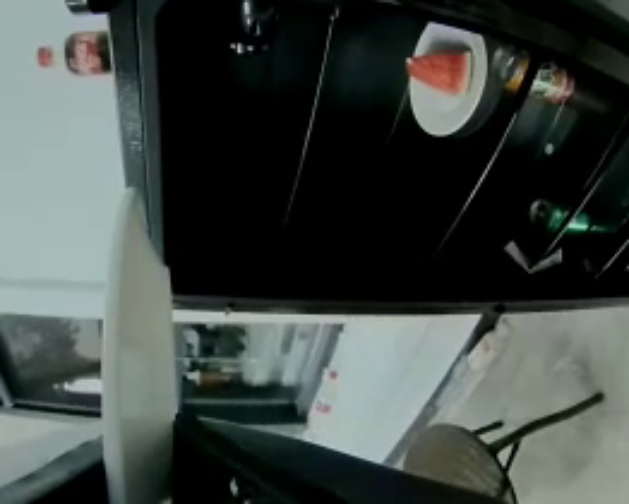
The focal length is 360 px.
Prompt: From the camera, how far is point 82,229? No need to be exact.
Response: The camera is separated from point 82,229 by 69 cm.

Prompt: From the camera, how far is point 250,325? No need to be exact.
Response: The camera is separated from point 250,325 by 140 cm.

Prompt: From the camera, how far is point 426,337? No need to be exact.
Response: The camera is separated from point 426,337 by 115 cm.

Prompt: From the camera, how far is point 159,190? No need to be exact.
Response: The camera is separated from point 159,190 by 29 cm.

Prompt: From the camera, how far is point 414,416? No need to be exact.
Response: The camera is separated from point 414,416 by 140 cm.

Prompt: From the camera, how far is point 214,303? No need to be exact.
Response: The camera is separated from point 214,303 by 42 cm.

Prompt: How far does point 414,416 sit from point 82,229? No need to be exact.
Response: From point 82,229 to point 414,416 it is 133 cm.

Prompt: Using depth, how far is point 250,325 from point 214,303? No need to be exact.
Response: The direct distance between point 250,325 and point 214,303 works out to 101 cm.

